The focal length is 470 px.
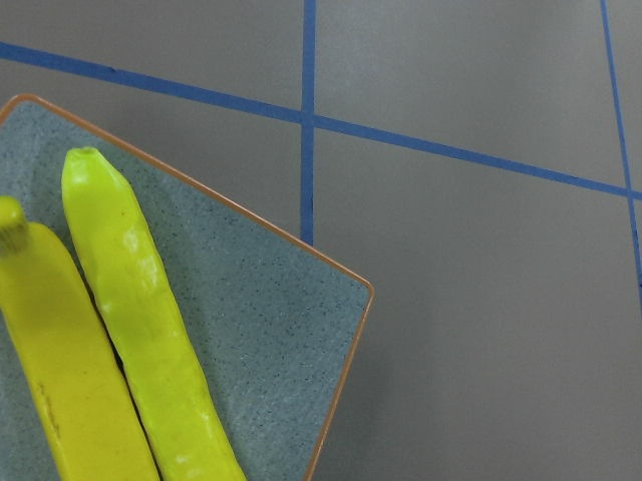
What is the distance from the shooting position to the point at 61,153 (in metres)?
0.22

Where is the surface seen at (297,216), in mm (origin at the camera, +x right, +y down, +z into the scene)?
(-17, -18, 333)

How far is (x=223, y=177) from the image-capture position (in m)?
0.31

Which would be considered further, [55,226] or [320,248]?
[320,248]

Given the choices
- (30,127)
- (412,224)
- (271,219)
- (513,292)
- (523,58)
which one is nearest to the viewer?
(30,127)

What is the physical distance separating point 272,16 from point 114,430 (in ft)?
0.97

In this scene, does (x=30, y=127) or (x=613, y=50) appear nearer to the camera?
(x=30, y=127)

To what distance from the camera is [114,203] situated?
0.676ft

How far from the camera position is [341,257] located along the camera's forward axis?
0.34 meters

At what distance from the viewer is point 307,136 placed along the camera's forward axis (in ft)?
1.14

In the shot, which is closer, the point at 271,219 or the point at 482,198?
the point at 271,219

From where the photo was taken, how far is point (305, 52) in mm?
358

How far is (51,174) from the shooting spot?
21.7 cm

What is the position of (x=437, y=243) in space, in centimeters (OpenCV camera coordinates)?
(9.7, 0.0, 38.7)

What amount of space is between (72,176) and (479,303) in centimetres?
32.3

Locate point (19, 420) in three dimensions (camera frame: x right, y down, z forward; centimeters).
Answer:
(-13.5, 8.0, 20.7)

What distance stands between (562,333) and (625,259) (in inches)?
5.42

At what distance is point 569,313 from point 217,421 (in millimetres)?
363

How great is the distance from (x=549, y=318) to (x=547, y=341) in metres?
0.02

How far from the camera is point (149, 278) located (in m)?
0.22

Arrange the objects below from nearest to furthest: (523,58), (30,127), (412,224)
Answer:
(30,127) → (412,224) → (523,58)

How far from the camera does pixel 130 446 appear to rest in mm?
209

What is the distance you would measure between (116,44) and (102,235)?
0.15 metres
